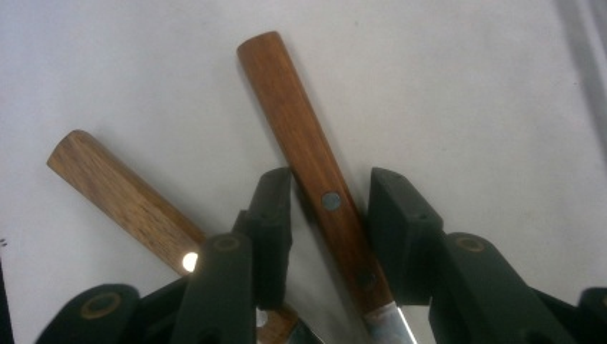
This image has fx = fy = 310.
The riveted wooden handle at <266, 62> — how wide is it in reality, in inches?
0.5
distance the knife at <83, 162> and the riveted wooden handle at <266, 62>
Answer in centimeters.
6.9
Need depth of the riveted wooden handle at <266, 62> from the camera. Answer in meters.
0.090
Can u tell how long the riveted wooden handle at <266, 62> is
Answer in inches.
3.4
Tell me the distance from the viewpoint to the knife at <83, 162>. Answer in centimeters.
10.1
